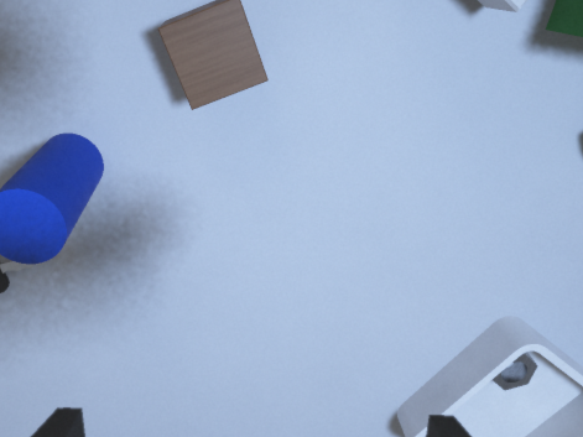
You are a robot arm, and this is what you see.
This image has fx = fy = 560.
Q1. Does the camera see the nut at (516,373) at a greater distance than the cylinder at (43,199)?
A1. Yep.

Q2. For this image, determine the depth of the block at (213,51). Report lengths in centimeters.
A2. About 23.2 centimeters.

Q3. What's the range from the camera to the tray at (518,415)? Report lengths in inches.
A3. Its depth is about 15.1 inches.

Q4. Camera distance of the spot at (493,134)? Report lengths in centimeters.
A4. The camera is 30.1 centimeters from the spot at (493,134).

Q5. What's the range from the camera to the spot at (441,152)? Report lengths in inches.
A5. About 11.9 inches from the camera.

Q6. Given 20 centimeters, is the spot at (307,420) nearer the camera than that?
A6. Nope.

